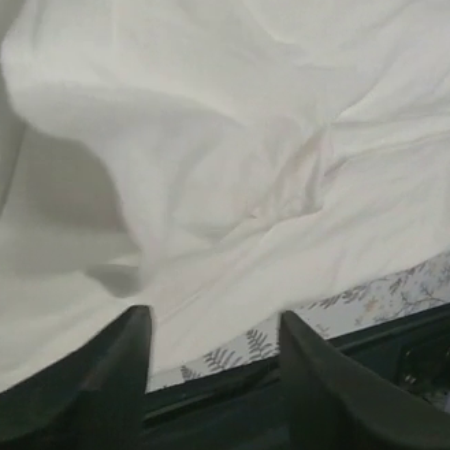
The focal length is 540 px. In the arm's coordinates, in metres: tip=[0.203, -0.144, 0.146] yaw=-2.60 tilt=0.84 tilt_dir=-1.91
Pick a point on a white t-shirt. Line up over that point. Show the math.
White t-shirt: pixel (255, 118)
Where the gripper would land: (25, 209)
Error right in the picture: about 0.138 m
Error up in the picture: about 0.029 m
Picture right, in the arm's axes = (cos(yaw), sin(yaw)) = (cos(-2.60), sin(-2.60)) = (-0.857, -0.516)
Picture up, in the arm's axes = (-sin(yaw), cos(yaw)) = (0.516, -0.857)
Move = error right * picture right + error up * picture up = 0.138 * (-0.857, -0.516) + 0.029 * (0.516, -0.857) = (-0.103, -0.096) m
Goal = tip + move = (0.203, -0.144) + (-0.103, -0.096) = (0.100, -0.240) m
Distance to move = sqrt((-0.103)^2 + (-0.096)^2) = 0.141 m
Lined up before the move (within 0.02 m)? 0.141 >= 0.02, so no
